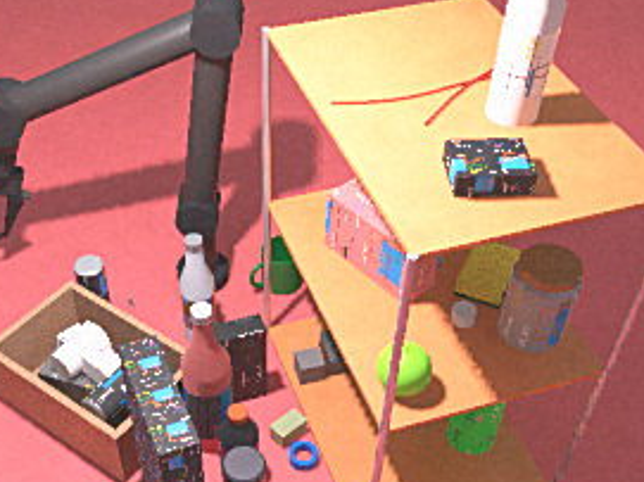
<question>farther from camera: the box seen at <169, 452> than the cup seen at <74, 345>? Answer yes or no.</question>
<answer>no</answer>
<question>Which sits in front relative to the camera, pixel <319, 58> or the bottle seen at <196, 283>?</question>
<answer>pixel <319, 58></answer>
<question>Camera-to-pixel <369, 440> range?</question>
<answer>roughly 141 cm</answer>
